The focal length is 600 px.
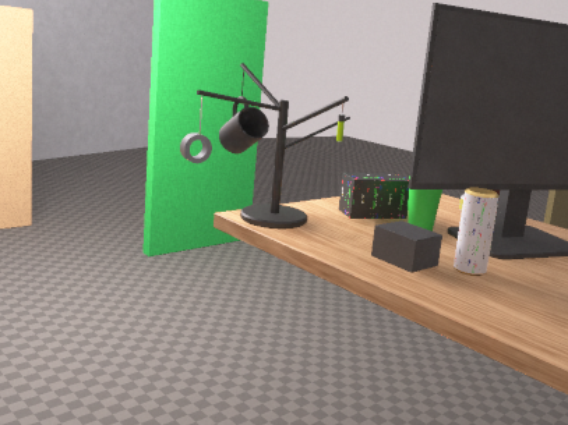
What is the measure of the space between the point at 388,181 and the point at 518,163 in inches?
10.15

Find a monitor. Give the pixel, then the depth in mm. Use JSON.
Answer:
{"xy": [521, 116], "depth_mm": 1050}

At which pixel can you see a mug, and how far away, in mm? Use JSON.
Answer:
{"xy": [250, 126], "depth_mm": 1260}

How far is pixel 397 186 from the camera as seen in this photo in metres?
1.212

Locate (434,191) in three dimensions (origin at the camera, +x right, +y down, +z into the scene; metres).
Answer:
(0.287, -0.040, 1.121)

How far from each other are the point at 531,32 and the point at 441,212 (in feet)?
1.483

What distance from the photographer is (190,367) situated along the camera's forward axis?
6.328ft

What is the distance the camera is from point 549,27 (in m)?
1.017

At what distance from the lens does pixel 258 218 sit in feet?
3.625

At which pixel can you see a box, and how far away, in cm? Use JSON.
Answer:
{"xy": [374, 195], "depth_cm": 120.5}

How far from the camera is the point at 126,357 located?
77.26 inches

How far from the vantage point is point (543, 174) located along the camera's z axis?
1105mm

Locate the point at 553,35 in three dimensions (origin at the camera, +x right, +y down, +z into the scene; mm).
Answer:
(485, -319, 1025)

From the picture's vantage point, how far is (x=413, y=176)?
101.0 cm

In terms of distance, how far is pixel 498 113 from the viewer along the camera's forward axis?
1.032m
